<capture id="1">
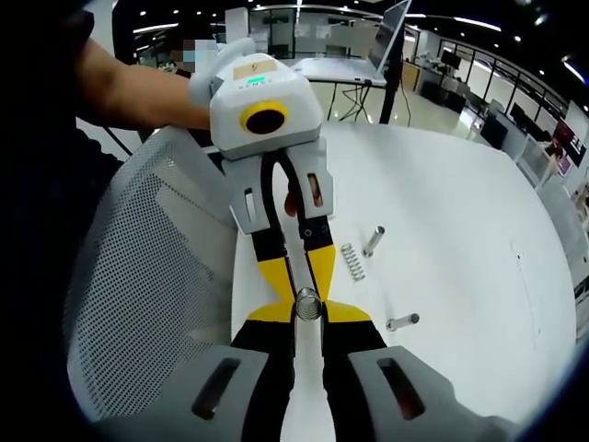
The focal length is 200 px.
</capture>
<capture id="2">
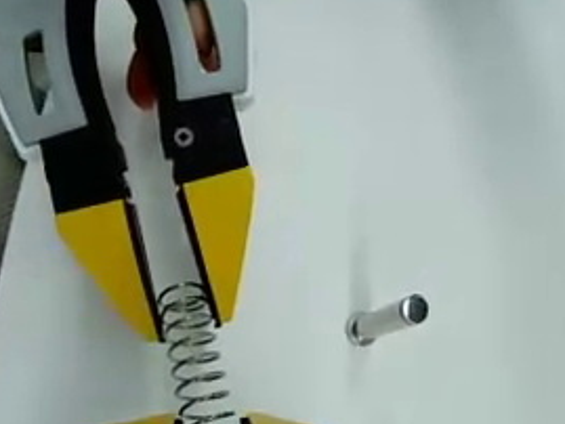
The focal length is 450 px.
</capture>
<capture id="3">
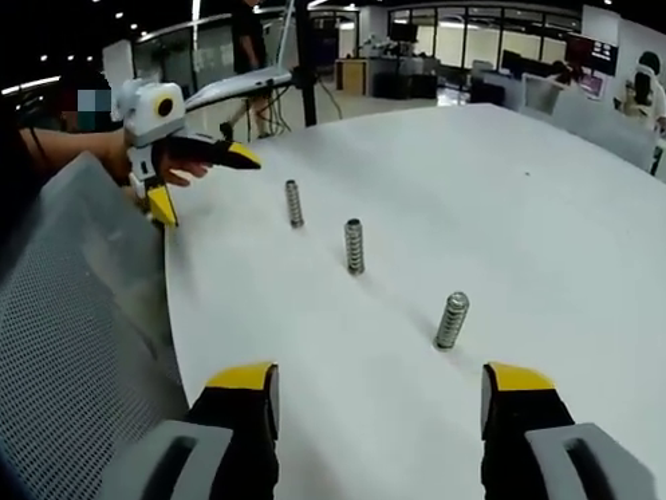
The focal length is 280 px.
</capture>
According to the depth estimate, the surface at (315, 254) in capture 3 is 12.1 inches from the camera.
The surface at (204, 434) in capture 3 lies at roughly 2.4 inches from the camera.
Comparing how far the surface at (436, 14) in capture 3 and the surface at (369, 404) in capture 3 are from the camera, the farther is the surface at (436, 14) in capture 3.
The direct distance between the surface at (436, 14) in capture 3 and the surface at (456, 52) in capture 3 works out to 41.1 inches.
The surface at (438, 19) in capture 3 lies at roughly 163.1 inches from the camera.
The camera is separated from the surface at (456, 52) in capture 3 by 169.6 inches.
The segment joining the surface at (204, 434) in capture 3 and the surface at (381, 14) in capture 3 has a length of 279.0 inches.
